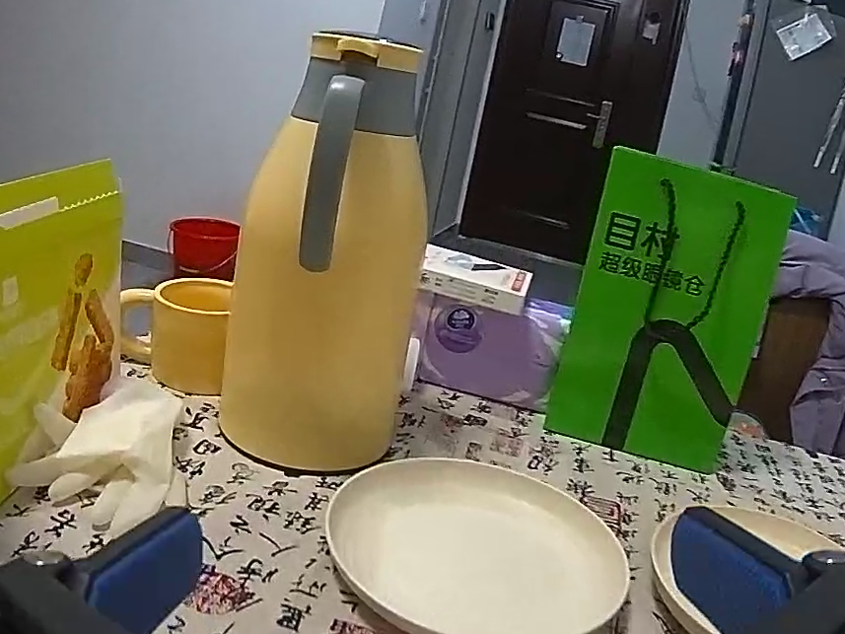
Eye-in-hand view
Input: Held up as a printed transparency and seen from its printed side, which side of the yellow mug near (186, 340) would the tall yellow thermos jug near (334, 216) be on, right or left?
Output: right
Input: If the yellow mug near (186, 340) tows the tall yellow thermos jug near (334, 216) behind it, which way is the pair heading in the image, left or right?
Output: left
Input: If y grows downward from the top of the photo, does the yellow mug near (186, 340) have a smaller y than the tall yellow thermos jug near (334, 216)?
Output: no
